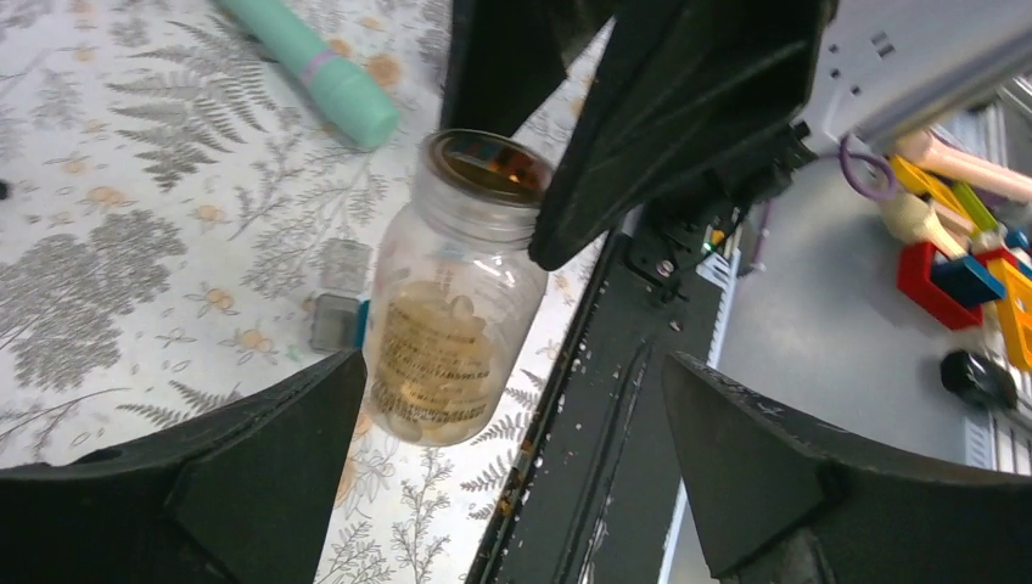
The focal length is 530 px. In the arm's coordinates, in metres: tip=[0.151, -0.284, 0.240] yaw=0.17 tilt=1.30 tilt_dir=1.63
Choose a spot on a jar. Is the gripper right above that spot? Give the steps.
Jar: pixel (460, 282)
Going straight down, the gripper lands at: (503, 368)
Offset right in the image ~ -0.020 m
Offset up in the image ~ 0.015 m
Image right, in the arm's axes = (cos(yaw), sin(yaw)) = (cos(0.17), sin(0.17)) = (0.986, 0.169)
Image up, in the arm's axes = (-sin(yaw), cos(yaw)) = (-0.169, 0.986)
Move = offset right * image right + offset up * image up = -0.020 * (0.986, 0.169) + 0.015 * (-0.169, 0.986) = (-0.022, 0.011) m
Target = tip + move = (0.151, -0.284) + (-0.022, 0.011) = (0.129, -0.273) m
Length of the move = sqrt((-0.022)**2 + 0.011**2) = 0.025 m
Lined up (within 0.02 m)? 0.025 >= 0.02, so no
